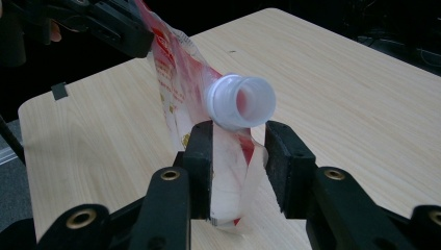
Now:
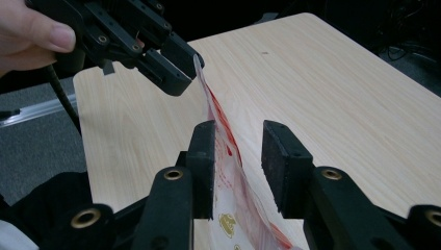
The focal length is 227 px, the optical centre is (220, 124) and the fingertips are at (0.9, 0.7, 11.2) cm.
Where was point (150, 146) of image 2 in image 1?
[111, 171]
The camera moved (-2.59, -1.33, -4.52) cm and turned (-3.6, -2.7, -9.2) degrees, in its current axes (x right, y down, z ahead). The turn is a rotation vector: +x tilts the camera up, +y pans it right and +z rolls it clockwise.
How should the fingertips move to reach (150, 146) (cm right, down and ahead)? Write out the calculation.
Same point in image 1: (111, 171)
Lens distortion: small
With the camera's turn undone = (111, 171) rotated by (3.6, 2.7, 9.2) degrees = (120, 139)
Disparity in x = 120 - 150 = -30 px
Pixels from centre = 120 - 220 = -100 px
Depth = (focal length · move right - pixels from centre · move ahead) / disparity = (227 · (-2.59) - (-100) · (-4.52)) / (-30) = (-587.93 - 452) / (-30) = -1039.93 / (-30) = 34.7 cm
Right of the camera = (x - centre x) · depth / focal length = (150 - 220) · 34.7 / 227 = -10.7 cm
Down from the camera = (y - centre y) · depth / focal length = (146 - 124) · 34.7 / 227 = 3.4 cm
From the fingertips = (right, down, depth) - fingertips = (-10.7, 3.4, 34.7) - (0.9, 0.7, 11.2) = (-11.6, 2.7, 23.5) cm
Would closing now pinch that exact spot? no
